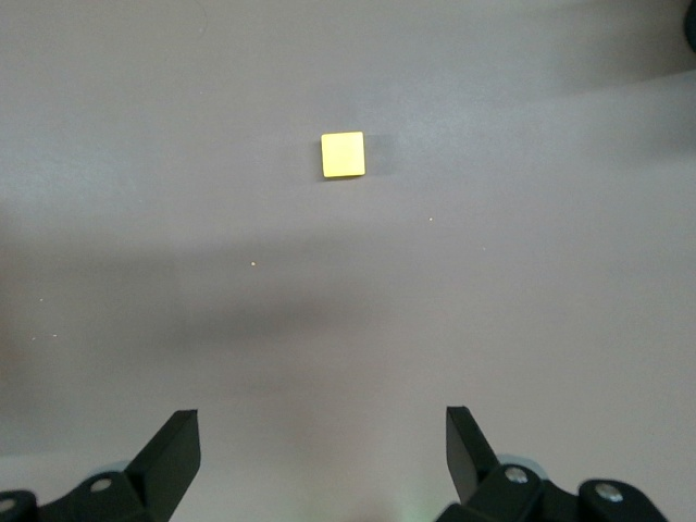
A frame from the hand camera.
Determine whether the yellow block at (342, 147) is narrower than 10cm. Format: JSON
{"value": true}
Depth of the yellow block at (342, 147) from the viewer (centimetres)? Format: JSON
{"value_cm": 50.1}
